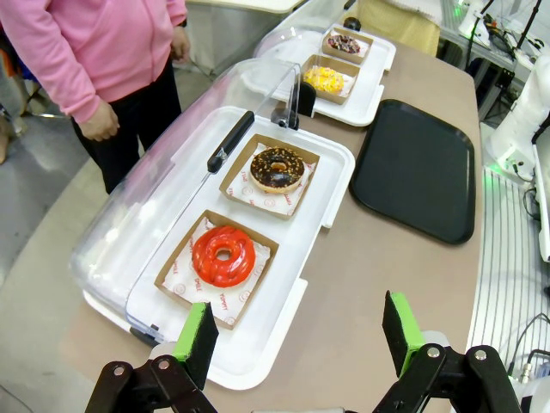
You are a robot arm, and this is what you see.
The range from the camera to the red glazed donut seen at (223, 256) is 447 mm.
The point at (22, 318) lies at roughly 1164 mm from the camera.
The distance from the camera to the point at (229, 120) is 384 mm.
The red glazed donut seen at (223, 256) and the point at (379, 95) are 522 mm apart.
